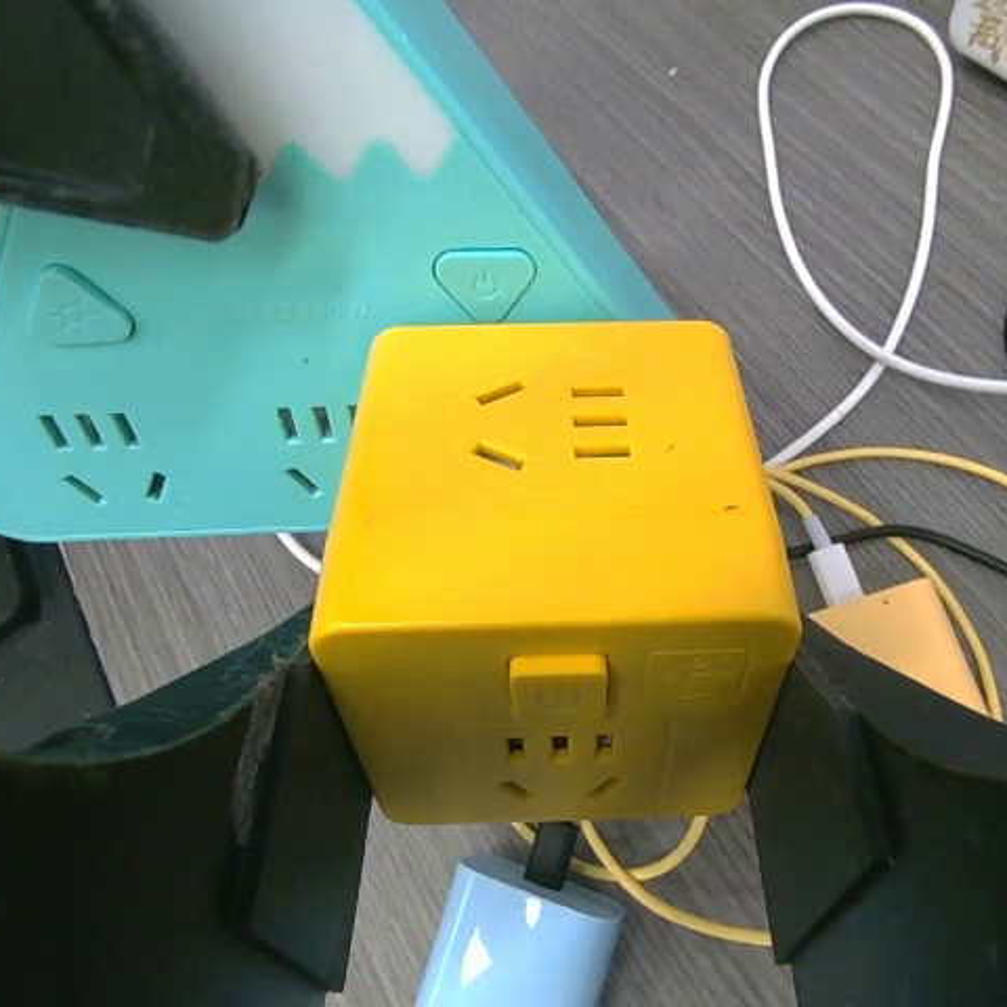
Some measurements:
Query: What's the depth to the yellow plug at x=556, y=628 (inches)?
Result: The z-distance from the camera to the yellow plug at x=556, y=628 is 3.7 inches.
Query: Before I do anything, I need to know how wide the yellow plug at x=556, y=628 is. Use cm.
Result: The true width of the yellow plug at x=556, y=628 is 5.6 centimeters.
